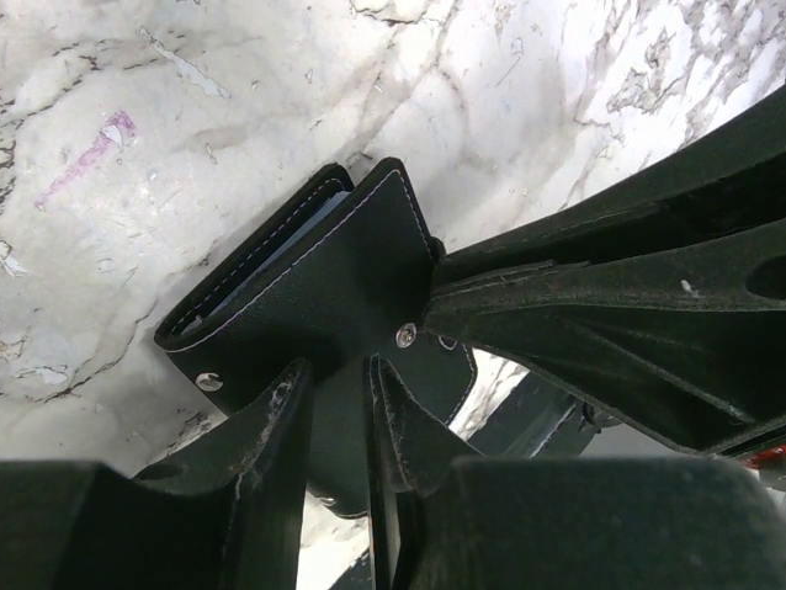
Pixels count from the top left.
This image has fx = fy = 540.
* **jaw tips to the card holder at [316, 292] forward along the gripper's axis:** 12 mm
